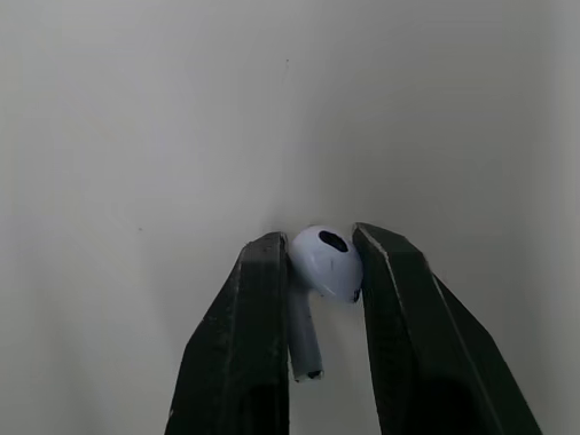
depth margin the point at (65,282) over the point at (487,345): 45 mm.
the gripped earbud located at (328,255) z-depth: 88 mm.
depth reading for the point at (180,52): 94 mm.
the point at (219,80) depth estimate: 95 mm.
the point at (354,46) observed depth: 92 mm.
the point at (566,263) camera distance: 99 mm.
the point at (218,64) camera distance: 94 mm.
